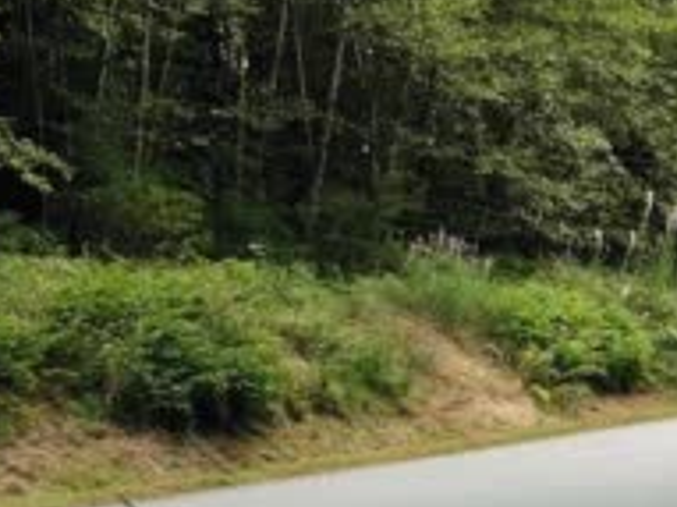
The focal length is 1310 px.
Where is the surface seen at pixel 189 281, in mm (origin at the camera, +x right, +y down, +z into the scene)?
(-1466, 295, 13798)

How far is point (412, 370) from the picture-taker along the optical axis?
1494 centimetres

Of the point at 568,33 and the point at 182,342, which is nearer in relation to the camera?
the point at 182,342

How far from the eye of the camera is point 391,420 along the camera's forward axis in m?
13.9

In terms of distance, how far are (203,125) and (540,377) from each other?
8683mm

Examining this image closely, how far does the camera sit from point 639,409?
56.4ft

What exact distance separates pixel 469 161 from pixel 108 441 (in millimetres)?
13444

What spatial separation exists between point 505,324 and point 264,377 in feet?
17.6

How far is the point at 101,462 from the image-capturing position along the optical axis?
11.0m

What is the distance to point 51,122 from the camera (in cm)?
2064

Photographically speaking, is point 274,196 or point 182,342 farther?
point 274,196

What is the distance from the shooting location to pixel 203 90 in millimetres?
22637

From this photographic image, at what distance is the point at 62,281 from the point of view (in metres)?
12.9

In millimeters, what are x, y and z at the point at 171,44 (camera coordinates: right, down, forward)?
(-2480, -3213, 21092)

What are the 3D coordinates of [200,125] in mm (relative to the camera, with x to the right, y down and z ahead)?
(-2227, -2123, 22742)

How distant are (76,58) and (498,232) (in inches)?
315

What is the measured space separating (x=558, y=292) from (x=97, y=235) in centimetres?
636

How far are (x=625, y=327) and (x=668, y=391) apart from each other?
113 centimetres

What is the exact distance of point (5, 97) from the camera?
2143 centimetres

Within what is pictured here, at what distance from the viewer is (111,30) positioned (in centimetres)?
1806
